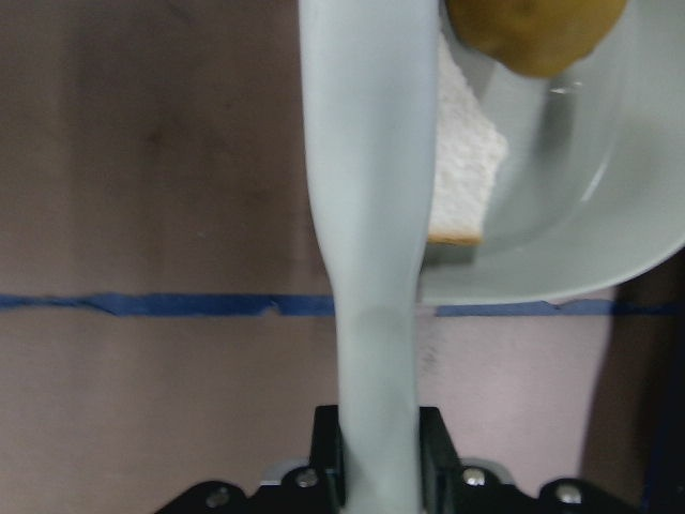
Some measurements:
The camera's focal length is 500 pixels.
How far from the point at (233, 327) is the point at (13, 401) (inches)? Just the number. 3.6
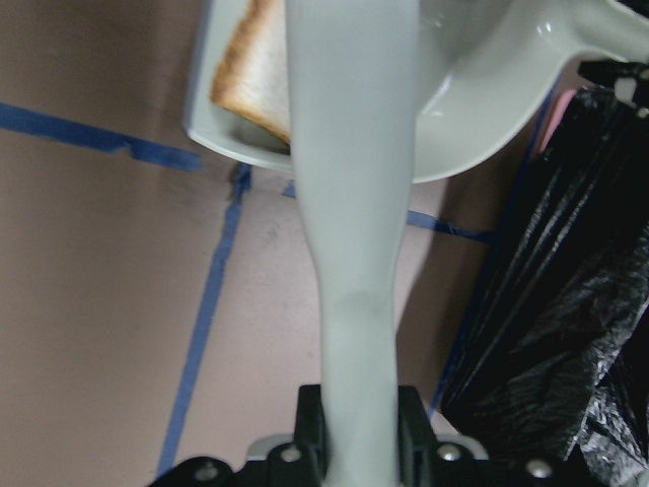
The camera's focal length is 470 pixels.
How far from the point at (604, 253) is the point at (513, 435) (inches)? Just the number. 6.0
